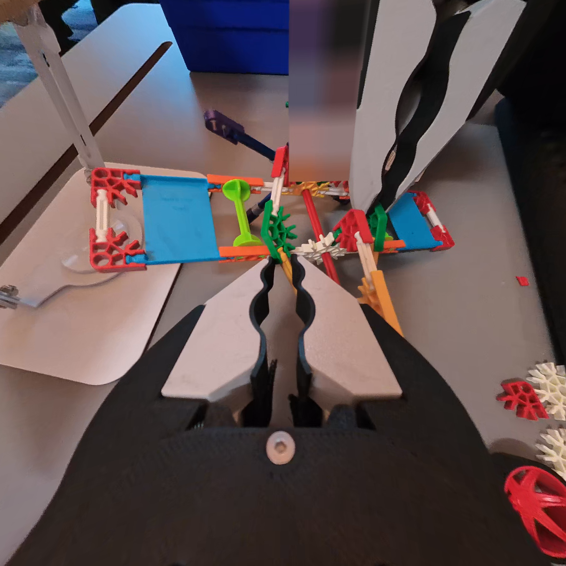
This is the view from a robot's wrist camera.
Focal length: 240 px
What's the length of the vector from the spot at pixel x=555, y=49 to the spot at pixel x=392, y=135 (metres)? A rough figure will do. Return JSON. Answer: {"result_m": 0.23}
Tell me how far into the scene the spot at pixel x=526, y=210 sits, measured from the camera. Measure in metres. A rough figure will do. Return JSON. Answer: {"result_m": 0.23}
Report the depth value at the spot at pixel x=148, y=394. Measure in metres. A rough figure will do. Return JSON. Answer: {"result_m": 0.06}
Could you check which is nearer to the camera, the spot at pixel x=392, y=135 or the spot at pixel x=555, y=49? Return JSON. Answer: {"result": "spot at pixel x=392, y=135"}
